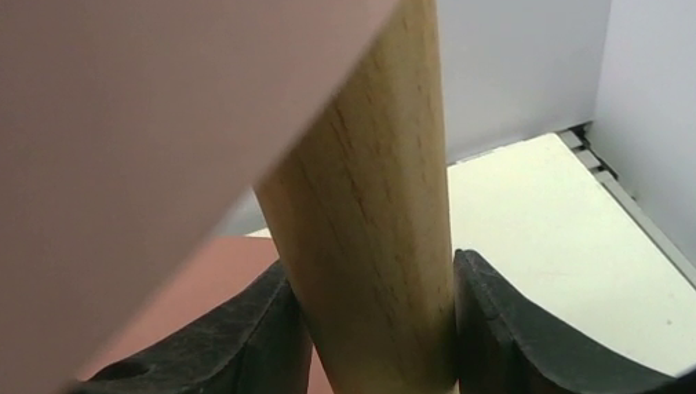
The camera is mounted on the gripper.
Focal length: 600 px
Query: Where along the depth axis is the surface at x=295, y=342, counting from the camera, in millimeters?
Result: 115 millimeters.
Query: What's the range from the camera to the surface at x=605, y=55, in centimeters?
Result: 48.6 centimeters.
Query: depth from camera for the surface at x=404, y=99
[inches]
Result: 2.9 inches.
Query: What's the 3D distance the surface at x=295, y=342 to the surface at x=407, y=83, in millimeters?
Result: 61 millimeters.
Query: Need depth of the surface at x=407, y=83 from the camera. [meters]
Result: 0.074 meters.
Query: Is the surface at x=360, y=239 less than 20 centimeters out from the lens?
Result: Yep.
